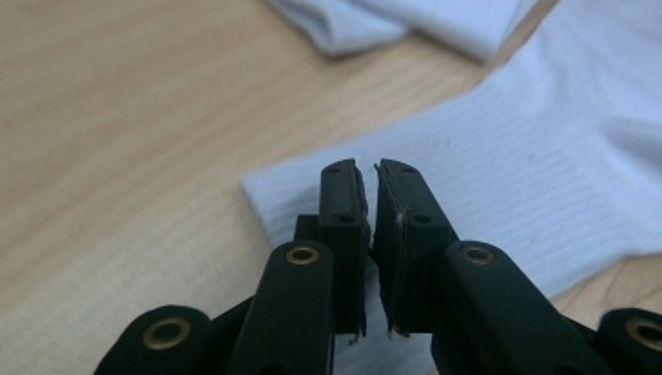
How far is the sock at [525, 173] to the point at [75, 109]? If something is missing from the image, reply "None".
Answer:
15.7 cm.
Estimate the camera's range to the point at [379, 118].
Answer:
14.2 cm.
